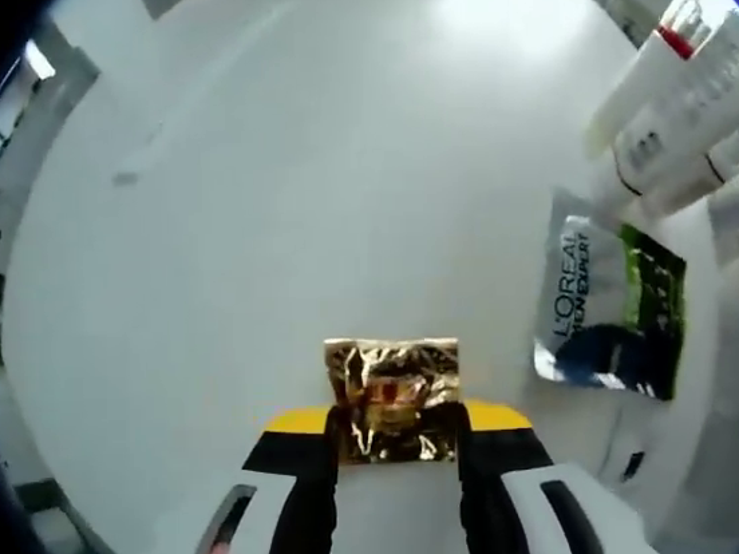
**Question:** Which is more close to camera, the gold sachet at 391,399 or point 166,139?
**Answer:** the gold sachet at 391,399

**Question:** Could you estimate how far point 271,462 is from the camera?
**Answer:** 6.6 cm

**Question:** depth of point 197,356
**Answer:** 13.6 cm

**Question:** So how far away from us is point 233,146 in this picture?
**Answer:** 16.6 cm

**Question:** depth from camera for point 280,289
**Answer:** 14.1 cm

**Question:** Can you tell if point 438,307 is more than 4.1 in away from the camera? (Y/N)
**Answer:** Y

